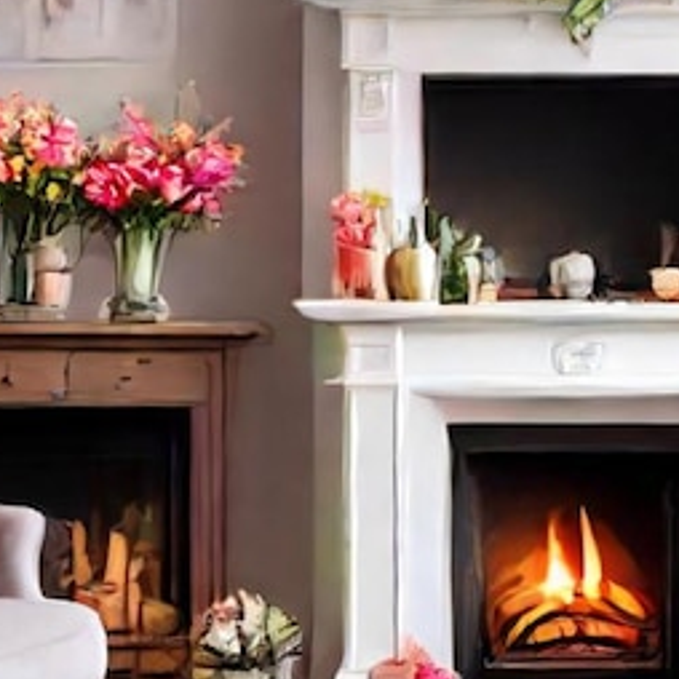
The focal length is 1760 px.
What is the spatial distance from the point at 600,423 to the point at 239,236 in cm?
109

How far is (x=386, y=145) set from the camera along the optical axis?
4.40m

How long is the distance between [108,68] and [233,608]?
149cm

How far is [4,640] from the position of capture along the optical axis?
312cm

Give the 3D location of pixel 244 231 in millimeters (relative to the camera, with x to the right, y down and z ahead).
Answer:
(-254, -291, 4732)

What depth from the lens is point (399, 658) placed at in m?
4.33

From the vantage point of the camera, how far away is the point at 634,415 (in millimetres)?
4381

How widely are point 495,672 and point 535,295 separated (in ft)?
3.18

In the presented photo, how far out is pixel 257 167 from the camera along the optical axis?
4721 millimetres

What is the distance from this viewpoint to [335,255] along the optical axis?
4.40 meters

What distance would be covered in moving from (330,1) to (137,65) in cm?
66

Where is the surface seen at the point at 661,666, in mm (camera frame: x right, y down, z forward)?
(825, 836, 4530)

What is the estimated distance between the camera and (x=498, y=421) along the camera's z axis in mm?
4407

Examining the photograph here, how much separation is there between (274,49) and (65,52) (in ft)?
1.83

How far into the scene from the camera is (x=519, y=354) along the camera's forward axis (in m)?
4.31

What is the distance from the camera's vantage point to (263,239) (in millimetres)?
4731

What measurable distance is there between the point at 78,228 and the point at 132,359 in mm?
537

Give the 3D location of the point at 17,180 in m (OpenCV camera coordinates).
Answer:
(-0.78, -0.39, 4.32)
